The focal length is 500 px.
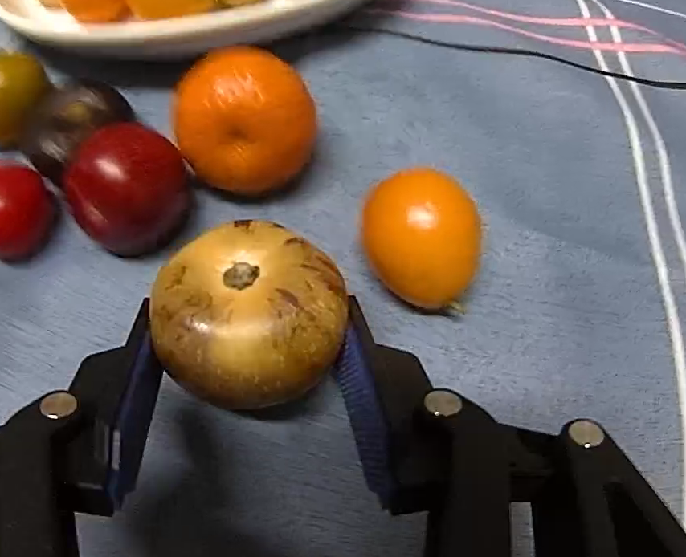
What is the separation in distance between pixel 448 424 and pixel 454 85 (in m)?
0.149

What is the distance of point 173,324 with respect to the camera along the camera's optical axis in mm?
100

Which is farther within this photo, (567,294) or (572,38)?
(572,38)

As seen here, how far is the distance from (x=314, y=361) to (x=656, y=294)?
126mm

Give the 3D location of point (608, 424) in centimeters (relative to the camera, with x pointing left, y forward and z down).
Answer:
(-8.1, 13.0, 4.7)

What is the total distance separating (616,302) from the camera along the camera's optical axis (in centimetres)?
14.8

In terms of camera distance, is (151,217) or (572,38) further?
(572,38)

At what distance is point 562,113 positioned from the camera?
181 mm

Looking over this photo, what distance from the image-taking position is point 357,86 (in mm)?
185

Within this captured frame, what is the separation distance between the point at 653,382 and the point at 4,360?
20.5cm

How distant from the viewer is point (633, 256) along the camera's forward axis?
15.6cm

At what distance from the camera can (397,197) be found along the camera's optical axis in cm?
12.8

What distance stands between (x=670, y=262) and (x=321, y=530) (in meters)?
0.146

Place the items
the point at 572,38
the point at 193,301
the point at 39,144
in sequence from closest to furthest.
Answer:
the point at 193,301
the point at 39,144
the point at 572,38

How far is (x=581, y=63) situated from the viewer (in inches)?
7.62

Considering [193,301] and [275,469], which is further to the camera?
[275,469]

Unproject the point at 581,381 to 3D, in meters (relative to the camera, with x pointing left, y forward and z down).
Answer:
(-0.073, 0.136, 0.034)

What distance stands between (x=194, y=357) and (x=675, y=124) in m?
0.215

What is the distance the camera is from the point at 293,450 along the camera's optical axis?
0.126 m

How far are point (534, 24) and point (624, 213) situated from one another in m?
0.106

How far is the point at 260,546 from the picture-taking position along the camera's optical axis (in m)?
0.114

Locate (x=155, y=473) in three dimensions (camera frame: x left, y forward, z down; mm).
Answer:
(47, 119, 55)

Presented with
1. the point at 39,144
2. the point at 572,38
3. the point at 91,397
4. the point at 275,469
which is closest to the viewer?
the point at 91,397
